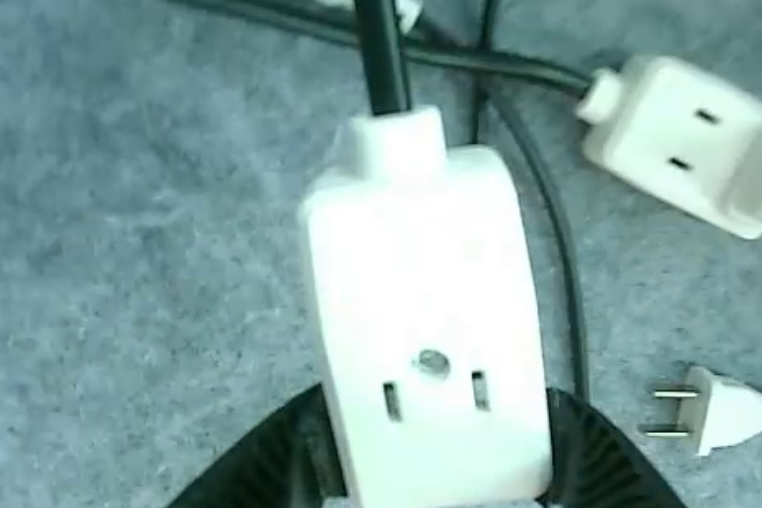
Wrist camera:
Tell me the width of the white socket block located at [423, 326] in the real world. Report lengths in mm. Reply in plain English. I'd say 31 mm.
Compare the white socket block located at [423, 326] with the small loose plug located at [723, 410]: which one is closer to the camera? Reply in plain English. That's the white socket block.
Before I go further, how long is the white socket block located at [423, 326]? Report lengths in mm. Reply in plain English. close to 58 mm
